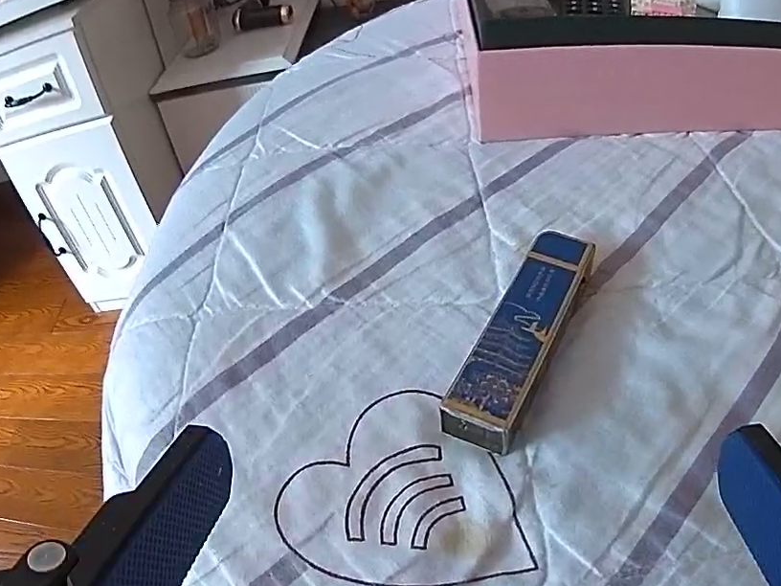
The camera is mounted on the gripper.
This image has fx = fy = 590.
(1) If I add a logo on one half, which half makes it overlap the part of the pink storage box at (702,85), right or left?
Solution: Right
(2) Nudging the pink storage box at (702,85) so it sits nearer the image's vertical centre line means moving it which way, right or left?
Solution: Left
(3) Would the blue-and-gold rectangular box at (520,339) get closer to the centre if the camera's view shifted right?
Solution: Yes
